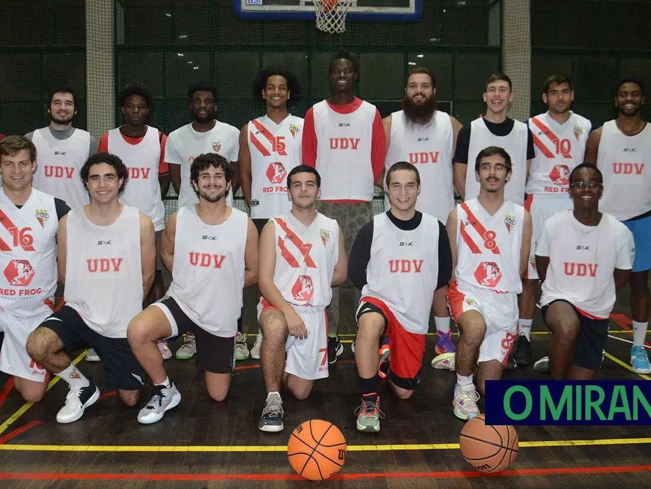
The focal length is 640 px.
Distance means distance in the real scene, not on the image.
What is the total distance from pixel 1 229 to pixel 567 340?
143 inches

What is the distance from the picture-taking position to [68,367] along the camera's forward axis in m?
3.88

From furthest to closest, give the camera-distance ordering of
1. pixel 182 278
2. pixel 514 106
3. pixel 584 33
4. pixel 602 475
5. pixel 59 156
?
1. pixel 584 33
2. pixel 514 106
3. pixel 59 156
4. pixel 182 278
5. pixel 602 475

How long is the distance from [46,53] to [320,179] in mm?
9448

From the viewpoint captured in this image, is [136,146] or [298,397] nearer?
[298,397]

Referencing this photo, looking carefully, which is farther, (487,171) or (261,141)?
(261,141)

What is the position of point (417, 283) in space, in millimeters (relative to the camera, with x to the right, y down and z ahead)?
(573, 240, 4020)

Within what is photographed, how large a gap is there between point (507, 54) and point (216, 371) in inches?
341

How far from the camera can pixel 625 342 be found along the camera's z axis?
5615 millimetres

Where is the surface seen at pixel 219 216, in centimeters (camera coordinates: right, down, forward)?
(-68, -18, 406)

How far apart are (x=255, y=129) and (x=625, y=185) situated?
289 cm

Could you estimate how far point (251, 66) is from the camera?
11.6 m

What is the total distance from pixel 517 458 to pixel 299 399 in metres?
1.42

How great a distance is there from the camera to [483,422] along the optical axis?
319cm

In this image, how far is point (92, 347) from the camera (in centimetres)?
396

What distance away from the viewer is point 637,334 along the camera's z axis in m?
4.92

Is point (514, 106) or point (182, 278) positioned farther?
point (514, 106)

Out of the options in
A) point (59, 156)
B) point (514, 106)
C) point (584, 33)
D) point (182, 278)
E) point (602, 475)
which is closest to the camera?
point (602, 475)

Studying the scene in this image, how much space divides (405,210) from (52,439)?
246 centimetres

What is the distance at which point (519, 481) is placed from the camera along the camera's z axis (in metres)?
3.12

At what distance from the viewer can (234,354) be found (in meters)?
4.21

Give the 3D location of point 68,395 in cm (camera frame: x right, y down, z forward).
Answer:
(-158, 93, 388)

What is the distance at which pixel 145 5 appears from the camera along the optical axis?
38.2 ft
